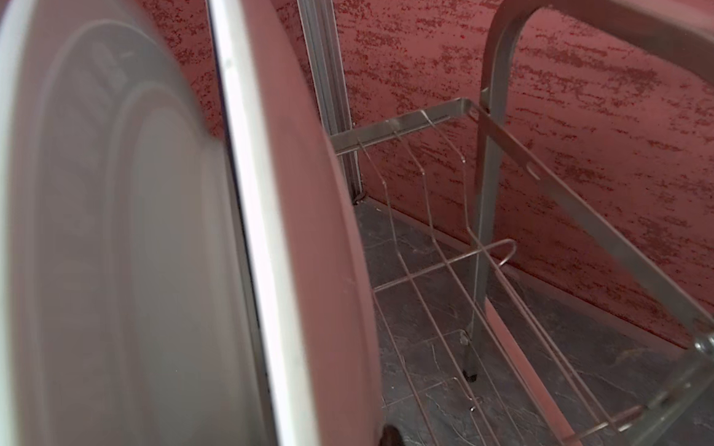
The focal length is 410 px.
sensor-to-surface at (390, 111) distance ... 58.9 cm
the surface at (541, 122) observed depth ... 44.4 cm
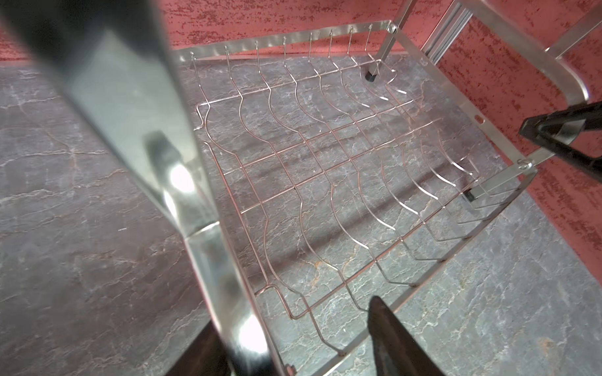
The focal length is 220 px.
sensor-to-surface at (313, 287) distance ... 21.5 cm
the surface at (85, 242) observed depth ... 19.2 cm
